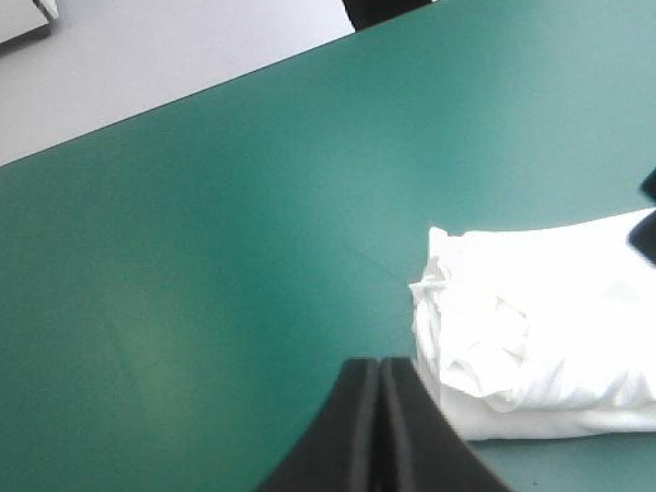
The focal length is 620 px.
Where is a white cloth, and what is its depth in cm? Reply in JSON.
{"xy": [552, 335], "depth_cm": 45.2}
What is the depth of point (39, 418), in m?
0.501
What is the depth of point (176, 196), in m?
0.588
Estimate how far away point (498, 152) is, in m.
0.548
